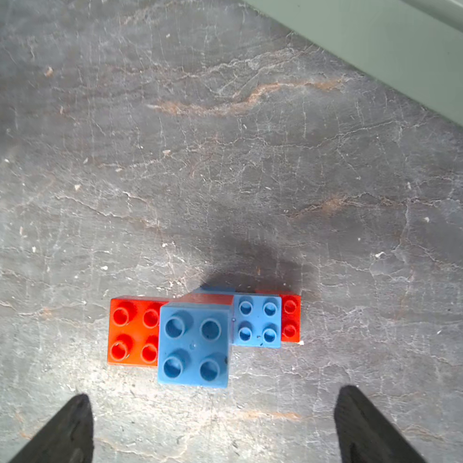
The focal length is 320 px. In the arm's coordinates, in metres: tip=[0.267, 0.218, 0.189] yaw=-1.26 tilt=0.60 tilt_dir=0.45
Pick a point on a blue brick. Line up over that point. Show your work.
Blue brick: at (194, 330)
Spot straight below the gripper: (222, 378)
Offset right in the image ≈ -0.013 m
Offset up in the image ≈ 0.020 m
Image right, in the arm's axes = (cos(yaw), sin(yaw)) = (cos(-1.26), sin(-1.26)) = (0.306, -0.952)
Image up, in the arm's axes = (-sin(yaw), cos(yaw)) = (0.952, 0.306)
Move = offset right * image right + offset up * image up = -0.013 * (0.306, -0.952) + 0.020 * (0.952, 0.306) = (0.015, 0.018) m
Target = tip + move = (0.267, 0.218) + (0.015, 0.018) = (0.282, 0.236) m
Length of the move = sqrt(0.015^2 + 0.018^2) = 0.023 m
Lined up before the move (within 0.02 m)? 0.023 >= 0.02, so no
